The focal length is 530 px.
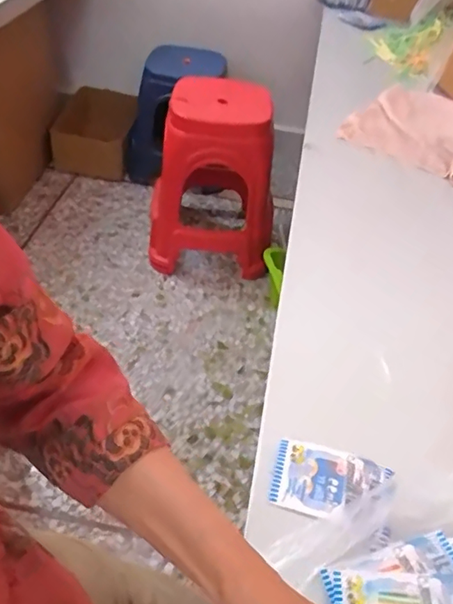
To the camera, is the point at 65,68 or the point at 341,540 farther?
the point at 65,68

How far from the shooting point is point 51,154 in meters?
1.808

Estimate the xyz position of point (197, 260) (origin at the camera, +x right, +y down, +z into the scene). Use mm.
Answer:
(-88, -124, 1578)

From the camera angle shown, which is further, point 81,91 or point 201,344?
point 81,91

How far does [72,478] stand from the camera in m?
0.352

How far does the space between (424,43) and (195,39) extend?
81.5 centimetres

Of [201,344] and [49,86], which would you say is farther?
[49,86]

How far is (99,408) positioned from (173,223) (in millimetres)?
1116

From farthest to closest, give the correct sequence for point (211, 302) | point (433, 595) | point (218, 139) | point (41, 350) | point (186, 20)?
point (186, 20) → point (211, 302) → point (218, 139) → point (433, 595) → point (41, 350)

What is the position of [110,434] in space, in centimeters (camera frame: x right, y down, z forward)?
(-7.6, 8.7, 34.4)

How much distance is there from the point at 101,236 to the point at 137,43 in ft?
2.170

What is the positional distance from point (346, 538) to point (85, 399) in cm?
24.3

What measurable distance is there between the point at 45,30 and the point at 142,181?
23.31 inches

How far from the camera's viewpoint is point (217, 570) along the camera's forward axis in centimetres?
29.5

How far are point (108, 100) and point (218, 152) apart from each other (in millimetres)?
709

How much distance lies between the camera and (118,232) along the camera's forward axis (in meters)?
1.632

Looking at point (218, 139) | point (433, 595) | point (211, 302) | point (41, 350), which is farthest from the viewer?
point (211, 302)

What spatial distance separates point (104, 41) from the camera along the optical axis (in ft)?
5.746

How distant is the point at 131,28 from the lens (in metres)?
1.713

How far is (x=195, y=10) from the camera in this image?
1.617 meters

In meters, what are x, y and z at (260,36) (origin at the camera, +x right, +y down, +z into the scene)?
(0.095, -0.745, 1.478)

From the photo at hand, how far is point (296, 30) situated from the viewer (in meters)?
1.364

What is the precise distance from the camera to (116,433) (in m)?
0.345
